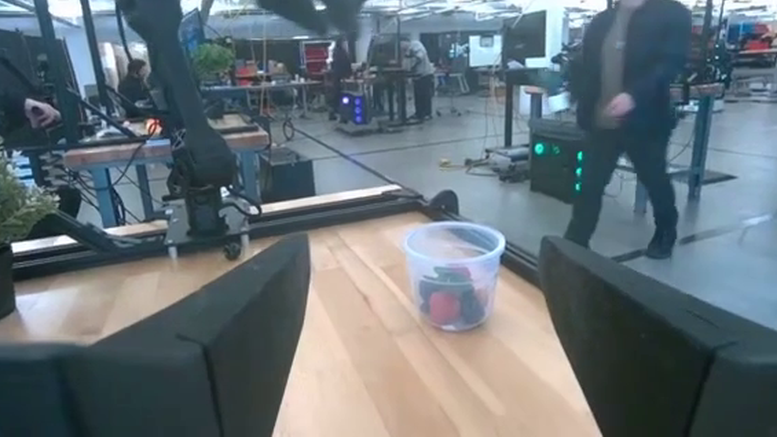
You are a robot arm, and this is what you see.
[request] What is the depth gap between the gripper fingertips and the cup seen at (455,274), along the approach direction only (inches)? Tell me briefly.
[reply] The cup seen at (455,274) is 10.5 in ahead.
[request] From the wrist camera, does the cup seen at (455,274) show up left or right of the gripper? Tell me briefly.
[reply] Right, I think.
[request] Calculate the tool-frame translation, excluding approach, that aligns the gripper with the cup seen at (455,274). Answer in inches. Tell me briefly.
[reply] You'd move 2.3 in to the right and 6.6 in down.
